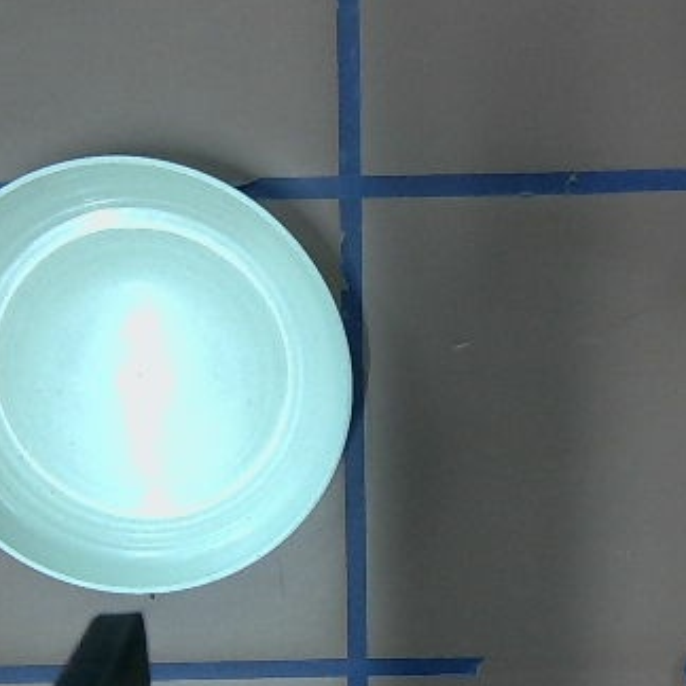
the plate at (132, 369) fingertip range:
12.8 in
